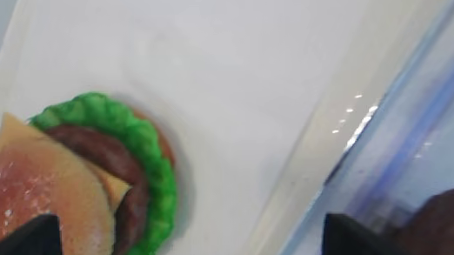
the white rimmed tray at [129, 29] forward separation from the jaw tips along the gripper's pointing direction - 179 millimeters
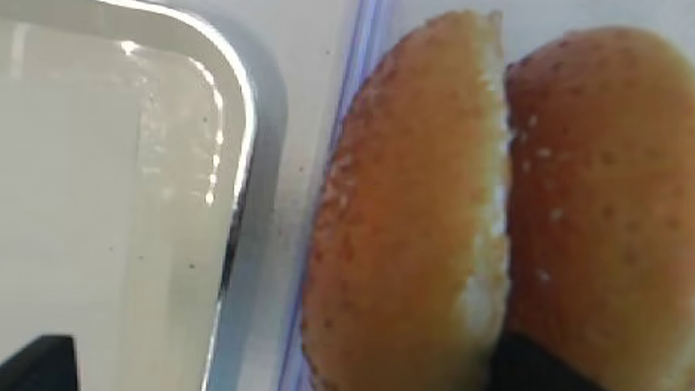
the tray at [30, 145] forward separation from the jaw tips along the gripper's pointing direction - 102 millimeters
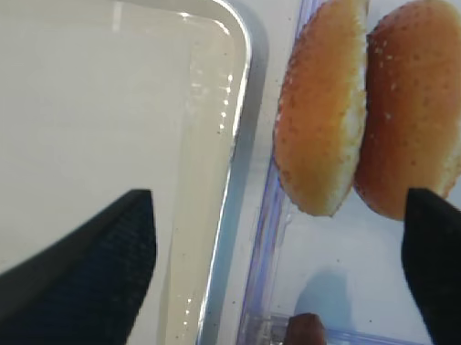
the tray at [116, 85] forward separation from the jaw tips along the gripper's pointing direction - 134 millimeters
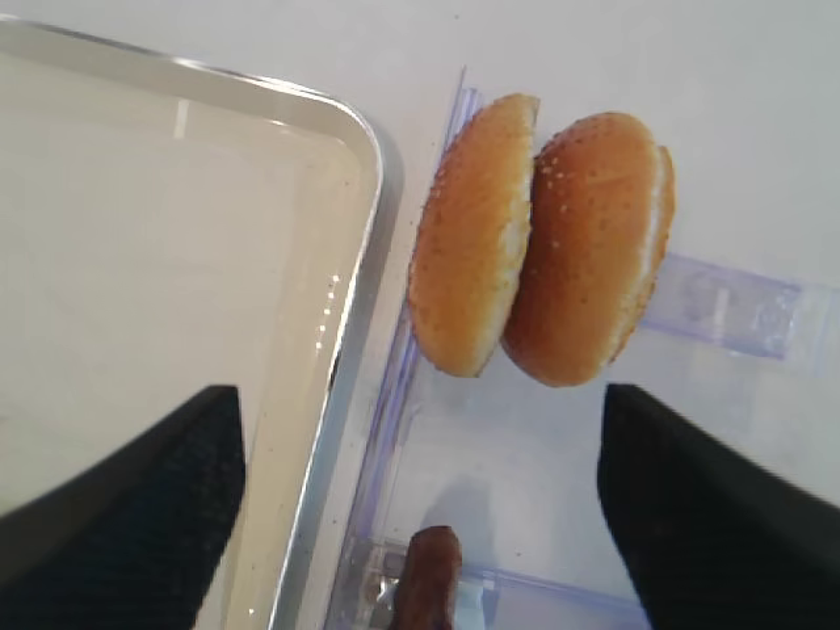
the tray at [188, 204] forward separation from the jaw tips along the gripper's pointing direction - 159 millimeters
